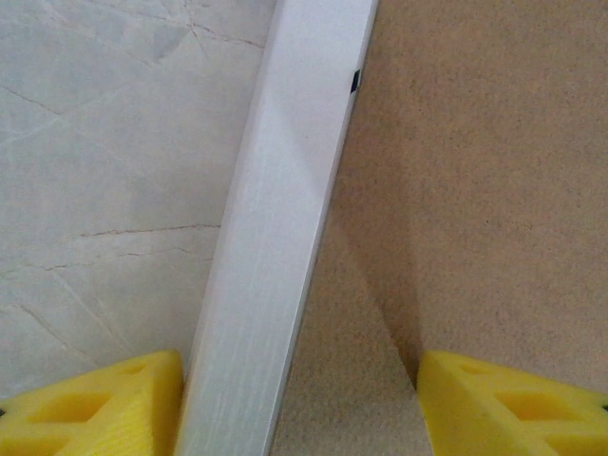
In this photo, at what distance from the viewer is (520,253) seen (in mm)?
118

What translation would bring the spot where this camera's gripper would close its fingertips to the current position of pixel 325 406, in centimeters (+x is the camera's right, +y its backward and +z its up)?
(0.7, -1.2, -1.5)

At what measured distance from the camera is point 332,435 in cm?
10.5

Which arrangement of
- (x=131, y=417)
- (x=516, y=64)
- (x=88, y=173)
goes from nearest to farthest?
(x=131, y=417) → (x=88, y=173) → (x=516, y=64)

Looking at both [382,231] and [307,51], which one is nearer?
[307,51]

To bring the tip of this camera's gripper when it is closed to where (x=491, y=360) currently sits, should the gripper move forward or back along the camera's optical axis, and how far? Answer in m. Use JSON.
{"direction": "forward", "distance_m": 0.023}

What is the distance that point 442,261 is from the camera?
0.112 metres

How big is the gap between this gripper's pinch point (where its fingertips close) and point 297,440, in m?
0.025

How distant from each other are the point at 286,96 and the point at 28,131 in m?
0.061

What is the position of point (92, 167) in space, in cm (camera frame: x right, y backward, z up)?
(-5.0, -9.0, 1.5)

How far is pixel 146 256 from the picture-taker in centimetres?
9.4

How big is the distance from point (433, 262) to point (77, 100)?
104 mm

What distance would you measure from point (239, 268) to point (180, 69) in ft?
0.179

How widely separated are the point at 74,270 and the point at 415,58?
0.108 m

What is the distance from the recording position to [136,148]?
9.2 cm

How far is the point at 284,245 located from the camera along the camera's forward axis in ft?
0.258

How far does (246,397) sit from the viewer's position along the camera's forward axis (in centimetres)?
7.5

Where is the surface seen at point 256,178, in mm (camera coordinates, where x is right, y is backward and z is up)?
(-9, -77, 11)

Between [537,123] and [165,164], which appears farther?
[537,123]

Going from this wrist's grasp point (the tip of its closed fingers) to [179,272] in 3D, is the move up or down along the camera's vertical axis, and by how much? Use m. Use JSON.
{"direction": "up", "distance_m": 0.024}

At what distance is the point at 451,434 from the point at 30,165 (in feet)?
0.363

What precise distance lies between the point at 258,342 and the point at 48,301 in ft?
0.177

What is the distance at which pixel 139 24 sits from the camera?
0.298 feet

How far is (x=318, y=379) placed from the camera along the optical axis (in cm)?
10.4

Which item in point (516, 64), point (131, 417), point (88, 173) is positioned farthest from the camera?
point (516, 64)

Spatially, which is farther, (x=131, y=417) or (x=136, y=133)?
(x=136, y=133)

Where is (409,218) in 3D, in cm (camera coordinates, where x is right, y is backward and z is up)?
(3.3, -10.9, 0.3)
